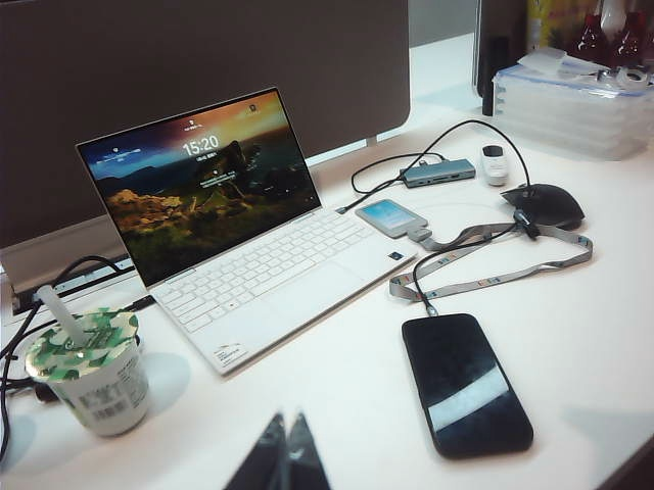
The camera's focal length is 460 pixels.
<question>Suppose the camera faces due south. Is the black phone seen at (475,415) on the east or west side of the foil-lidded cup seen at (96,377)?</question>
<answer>west</answer>
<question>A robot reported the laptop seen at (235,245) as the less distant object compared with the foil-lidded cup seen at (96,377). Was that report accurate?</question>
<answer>no</answer>
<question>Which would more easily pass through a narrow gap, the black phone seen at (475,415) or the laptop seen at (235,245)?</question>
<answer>the black phone</answer>
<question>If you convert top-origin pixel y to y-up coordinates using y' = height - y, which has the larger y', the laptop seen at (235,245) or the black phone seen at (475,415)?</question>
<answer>the laptop</answer>
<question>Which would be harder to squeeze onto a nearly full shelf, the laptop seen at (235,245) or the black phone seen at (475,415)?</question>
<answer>the laptop</answer>
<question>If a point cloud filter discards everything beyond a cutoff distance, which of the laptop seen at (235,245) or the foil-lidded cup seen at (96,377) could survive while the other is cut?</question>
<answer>the foil-lidded cup</answer>
